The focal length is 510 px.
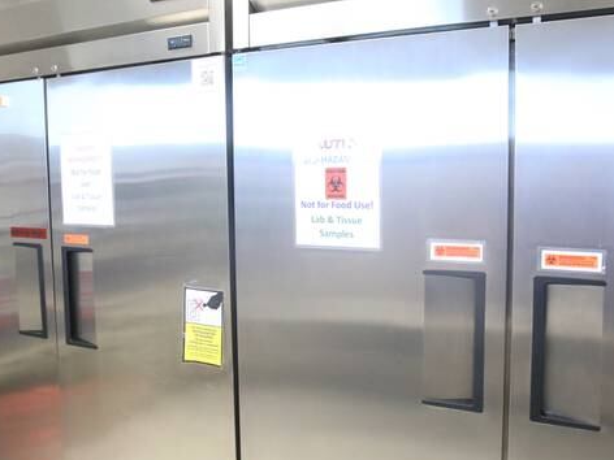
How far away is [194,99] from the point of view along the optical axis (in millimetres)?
1688

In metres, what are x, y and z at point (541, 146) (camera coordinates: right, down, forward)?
(0.56, -0.20, 1.17)

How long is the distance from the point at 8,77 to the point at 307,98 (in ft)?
4.26

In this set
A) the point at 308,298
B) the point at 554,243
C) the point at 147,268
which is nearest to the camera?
the point at 554,243

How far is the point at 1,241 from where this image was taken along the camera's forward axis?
2.21m

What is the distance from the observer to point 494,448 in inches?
48.2

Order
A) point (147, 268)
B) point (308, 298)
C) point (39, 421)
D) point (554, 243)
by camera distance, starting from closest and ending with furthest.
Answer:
point (554, 243) → point (308, 298) → point (147, 268) → point (39, 421)

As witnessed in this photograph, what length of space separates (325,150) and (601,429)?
3.30ft

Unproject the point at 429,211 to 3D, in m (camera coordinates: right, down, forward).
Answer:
(0.32, -0.05, 1.31)

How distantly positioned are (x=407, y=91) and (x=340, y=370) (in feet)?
2.58

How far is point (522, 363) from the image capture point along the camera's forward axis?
1.18 metres

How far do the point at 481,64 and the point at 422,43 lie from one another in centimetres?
17

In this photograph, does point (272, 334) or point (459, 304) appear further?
point (272, 334)

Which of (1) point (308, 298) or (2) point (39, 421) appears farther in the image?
(2) point (39, 421)

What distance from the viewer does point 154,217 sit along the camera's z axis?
179 centimetres

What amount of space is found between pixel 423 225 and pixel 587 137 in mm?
442

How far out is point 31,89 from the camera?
2.08m

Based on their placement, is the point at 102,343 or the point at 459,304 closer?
the point at 459,304

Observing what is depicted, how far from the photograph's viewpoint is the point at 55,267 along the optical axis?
2.05 meters

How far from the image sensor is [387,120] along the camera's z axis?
4.48ft

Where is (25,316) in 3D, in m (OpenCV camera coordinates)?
(-1.07, 0.34, 2.16)

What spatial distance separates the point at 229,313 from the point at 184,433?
18.2 inches

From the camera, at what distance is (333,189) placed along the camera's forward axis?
145cm
